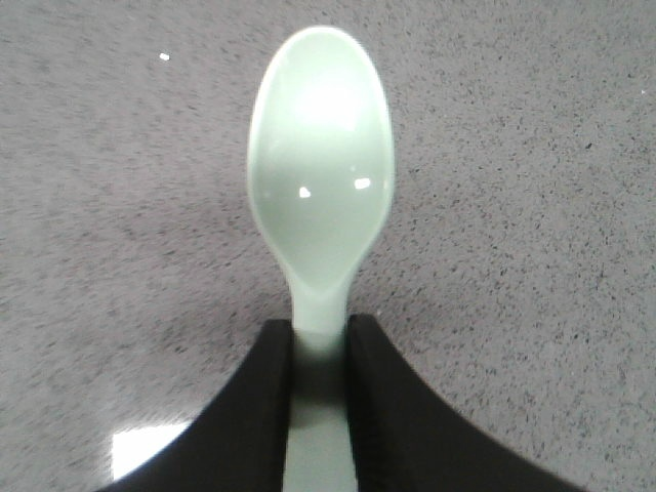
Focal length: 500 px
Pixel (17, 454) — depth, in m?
approximately 0.302 m

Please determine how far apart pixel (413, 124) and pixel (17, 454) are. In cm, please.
approximately 33.0 cm

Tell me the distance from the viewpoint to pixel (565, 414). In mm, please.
approximately 326 mm

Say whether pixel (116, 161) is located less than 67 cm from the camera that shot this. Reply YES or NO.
YES

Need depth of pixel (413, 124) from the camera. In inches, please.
approximately 14.4 in

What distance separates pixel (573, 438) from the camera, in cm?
approximately 32.3 cm

